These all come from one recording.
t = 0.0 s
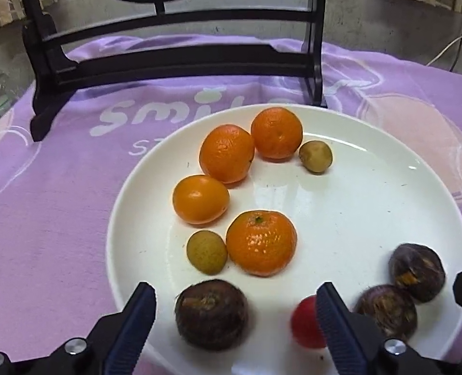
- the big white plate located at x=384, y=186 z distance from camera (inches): 9
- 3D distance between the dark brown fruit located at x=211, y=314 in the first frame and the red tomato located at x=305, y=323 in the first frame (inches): 2
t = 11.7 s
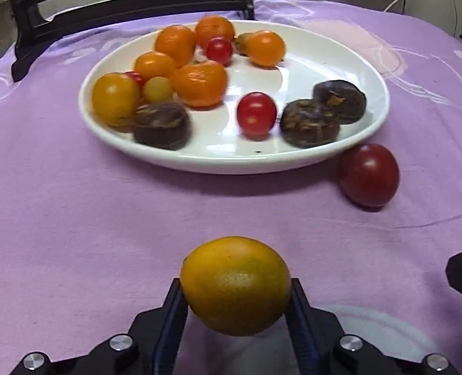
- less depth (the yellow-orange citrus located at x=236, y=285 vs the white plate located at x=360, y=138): yellow-orange citrus
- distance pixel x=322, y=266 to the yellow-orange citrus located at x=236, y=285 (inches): 3
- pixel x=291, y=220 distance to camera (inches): 7
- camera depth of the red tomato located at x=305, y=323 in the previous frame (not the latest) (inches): 5
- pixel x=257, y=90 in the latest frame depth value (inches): 10
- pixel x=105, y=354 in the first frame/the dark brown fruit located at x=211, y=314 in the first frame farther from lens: dark brown fruit located at x=211, y=314 in the first frame
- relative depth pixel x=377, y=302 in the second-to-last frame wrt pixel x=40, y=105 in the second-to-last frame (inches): -7
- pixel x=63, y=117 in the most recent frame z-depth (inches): 9
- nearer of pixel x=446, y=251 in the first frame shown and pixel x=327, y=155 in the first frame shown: pixel x=446, y=251 in the first frame shown
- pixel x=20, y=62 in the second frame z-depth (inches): 13
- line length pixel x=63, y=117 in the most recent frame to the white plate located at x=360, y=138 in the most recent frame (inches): 10
